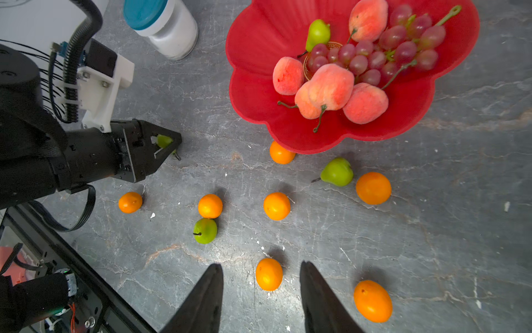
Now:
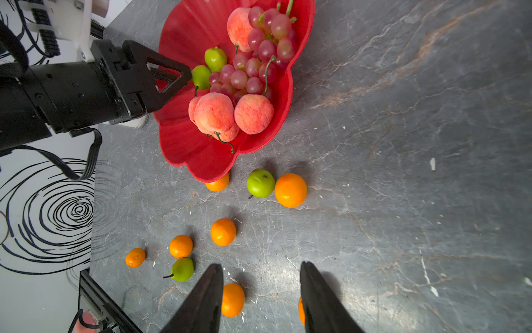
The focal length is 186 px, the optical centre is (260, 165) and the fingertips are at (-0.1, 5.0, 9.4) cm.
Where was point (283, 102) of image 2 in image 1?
[403, 106]
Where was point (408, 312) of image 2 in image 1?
[450, 316]
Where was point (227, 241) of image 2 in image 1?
[282, 215]
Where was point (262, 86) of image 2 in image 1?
[380, 82]
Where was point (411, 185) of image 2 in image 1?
[483, 217]
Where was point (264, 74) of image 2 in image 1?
[392, 72]
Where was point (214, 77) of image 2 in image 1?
[321, 49]
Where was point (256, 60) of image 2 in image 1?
[385, 55]
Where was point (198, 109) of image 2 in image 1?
[326, 75]
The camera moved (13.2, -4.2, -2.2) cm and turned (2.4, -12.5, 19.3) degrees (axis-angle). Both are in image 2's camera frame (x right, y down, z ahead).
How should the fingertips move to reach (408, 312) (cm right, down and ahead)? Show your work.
In image 1: (450, 316)
Lens distortion: small
Without the rotation = (450, 316) rotated by (-2.4, 12.5, -19.3) degrees = (636, 279)
Parallax in x = 636 - 408 = 228 px
Pixels from centre = 636 - 260 = 376 px
Depth = (focal length * move right - pixels from centre * move ahead) / parallax = (186 * 13.2 - 376 * (-2.2)) / 228 = (2455.2 - (-827.2)) / 228 = 3282.4 / 228 = 14.4 cm
Right of the camera ≈ 11.5 cm
Down from the camera ≈ 10.7 cm
Offset = (right, down, depth) - fingertips = (11.5, 10.7, 14.4) - (-0.1, 5.0, 9.4) = (11.6, 5.7, 5.0) cm
If I closed now, would that point be between the fingertips? no
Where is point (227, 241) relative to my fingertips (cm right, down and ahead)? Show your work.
In image 1: (282, 215)
Lens distortion: small
Without the rotation = (282, 215) rotated by (-2.4, 12.5, -19.3) degrees = (343, 209)
Parallax in x = 343 - 227 = 116 px
Pixels from centre = 343 - 260 = 83 px
Depth = (focal length * move right - pixels from centre * move ahead) / parallax = (186 * 13.2 - 83 * (-2.2)) / 116 = (2455.2 - (-182.6)) / 116 = 2637.8 / 116 = 22.7 cm
Right of the camera ≈ -4.0 cm
Down from the camera ≈ 8.7 cm
Offset = (right, down, depth) - fingertips = (-4.0, 8.7, 22.7) - (-0.1, 5.0, 9.4) = (-3.9, 3.7, 13.3) cm
If I closed now, would that point be between the fingertips? no
